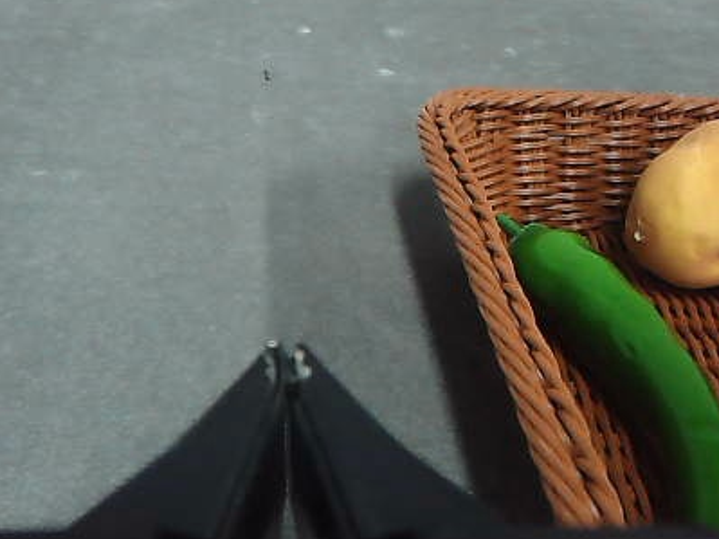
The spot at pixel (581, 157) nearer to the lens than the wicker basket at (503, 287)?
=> No
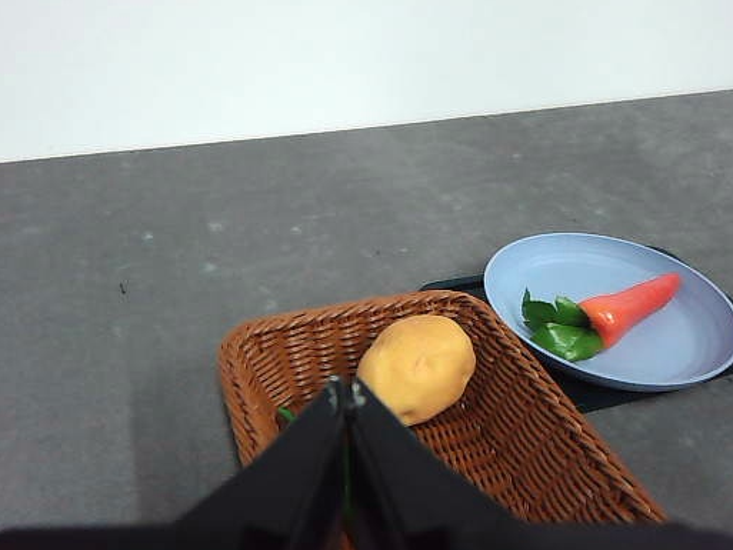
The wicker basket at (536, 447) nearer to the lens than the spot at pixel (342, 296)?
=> Yes
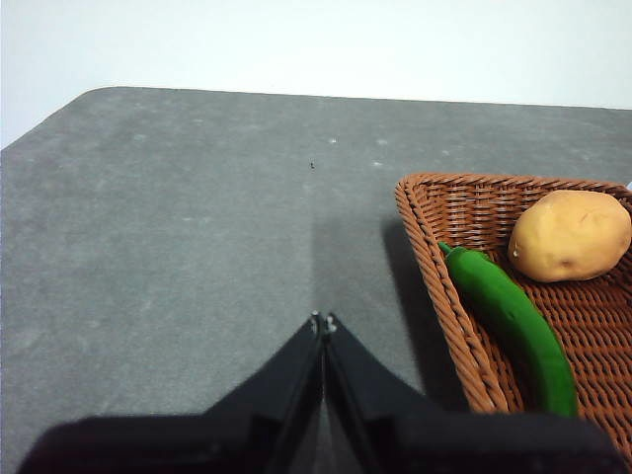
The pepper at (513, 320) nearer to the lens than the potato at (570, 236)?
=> Yes
